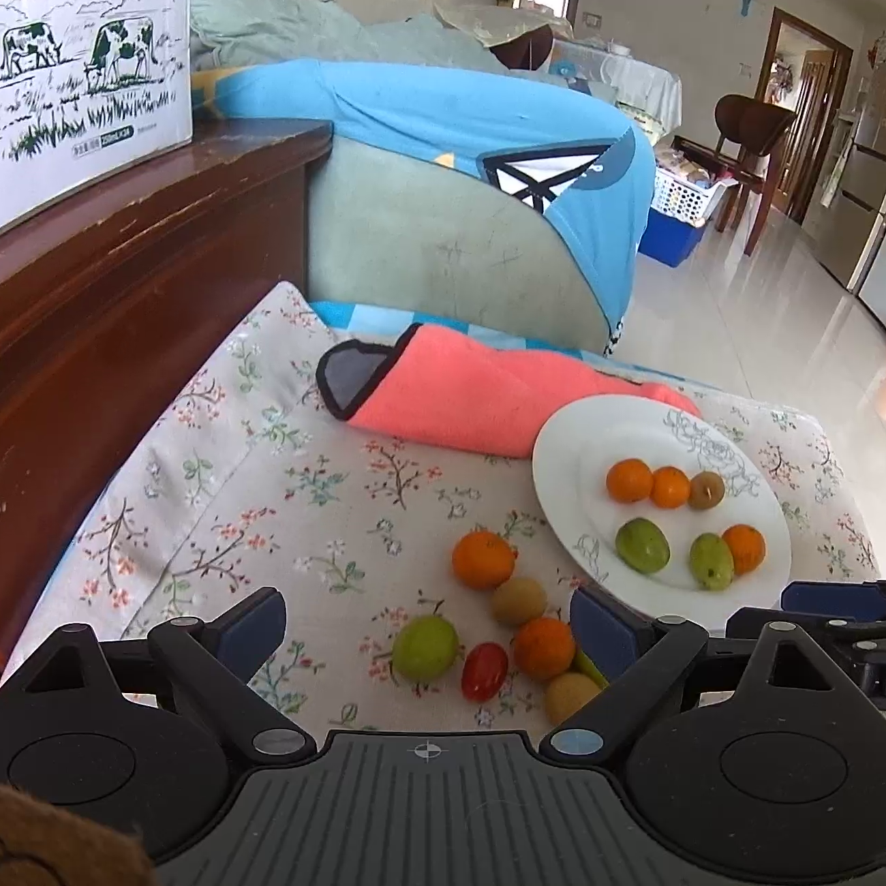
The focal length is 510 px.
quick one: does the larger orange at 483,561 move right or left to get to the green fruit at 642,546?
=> right
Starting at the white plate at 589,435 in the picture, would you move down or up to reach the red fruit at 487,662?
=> down
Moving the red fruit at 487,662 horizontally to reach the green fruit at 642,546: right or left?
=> right
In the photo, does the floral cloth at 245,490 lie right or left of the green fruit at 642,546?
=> left
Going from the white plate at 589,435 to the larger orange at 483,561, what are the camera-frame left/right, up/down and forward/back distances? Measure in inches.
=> 3.5in left, 2.9in down, 3.9in back
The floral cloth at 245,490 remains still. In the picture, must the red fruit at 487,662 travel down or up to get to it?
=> up
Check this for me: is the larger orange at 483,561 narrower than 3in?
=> yes
